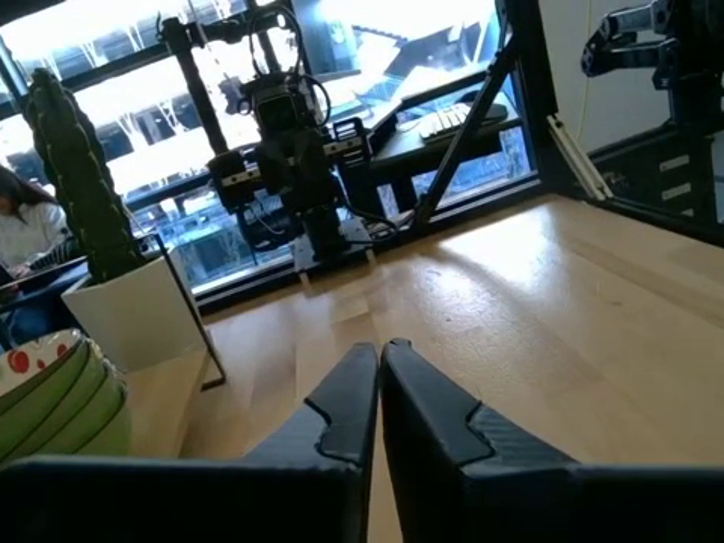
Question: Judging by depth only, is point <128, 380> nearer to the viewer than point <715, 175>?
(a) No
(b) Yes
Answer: b

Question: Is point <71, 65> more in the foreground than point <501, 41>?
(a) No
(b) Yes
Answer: a

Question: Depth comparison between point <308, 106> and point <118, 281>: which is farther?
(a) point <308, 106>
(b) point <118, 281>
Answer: a

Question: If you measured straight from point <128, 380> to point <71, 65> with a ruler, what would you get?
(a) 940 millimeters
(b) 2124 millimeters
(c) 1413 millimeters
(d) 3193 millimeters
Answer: d

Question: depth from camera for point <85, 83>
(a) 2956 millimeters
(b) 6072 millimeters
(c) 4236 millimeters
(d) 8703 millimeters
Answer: a

